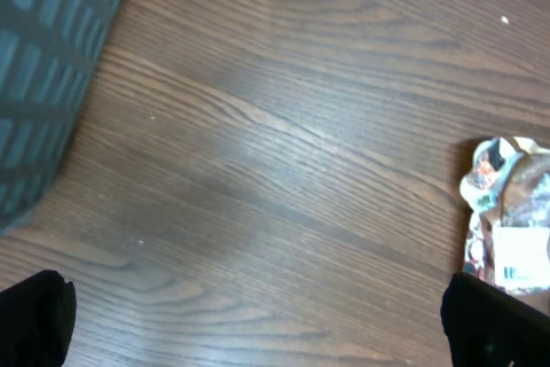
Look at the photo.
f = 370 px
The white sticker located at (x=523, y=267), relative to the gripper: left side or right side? Right
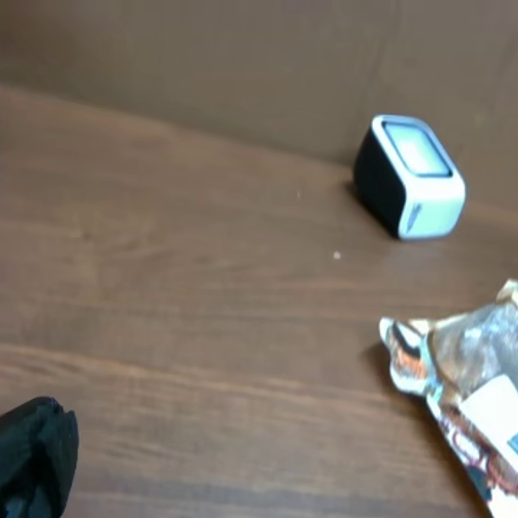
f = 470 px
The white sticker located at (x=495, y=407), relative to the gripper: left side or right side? Right
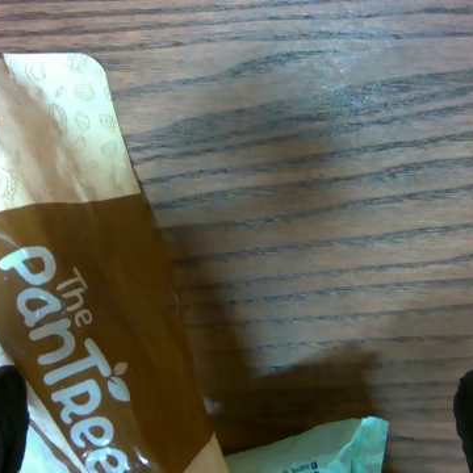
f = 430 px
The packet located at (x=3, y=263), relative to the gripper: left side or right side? Left
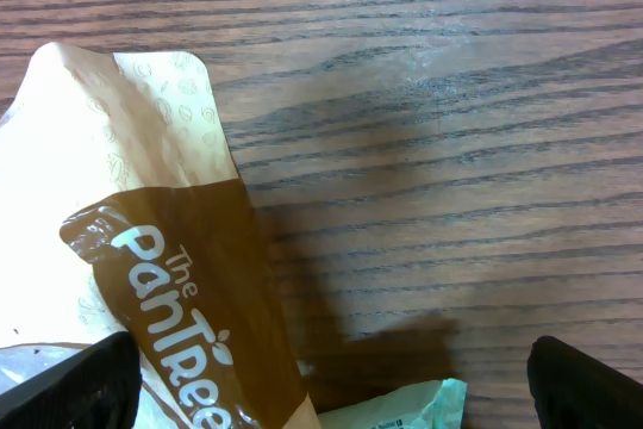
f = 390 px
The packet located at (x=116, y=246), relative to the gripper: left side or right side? Left
